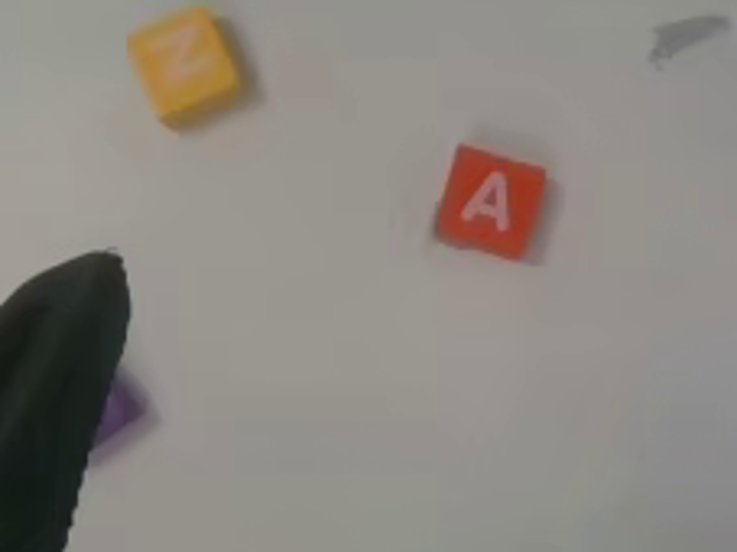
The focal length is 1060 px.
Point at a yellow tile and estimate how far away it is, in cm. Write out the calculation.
Position in the image: (183, 56)
Opposite edges: (165, 21), (207, 113)
Size in pixels = √((207 − 165)² + (113 − 21)²) = 101 px
Real size ≈ 3.2 cm
Depth = focal length × real size ÷ size in pixels = 1060 × 3.2 ÷ 101 = 33.6 cm
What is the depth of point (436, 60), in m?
0.35
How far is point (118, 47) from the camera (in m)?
0.35
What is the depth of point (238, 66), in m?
0.35
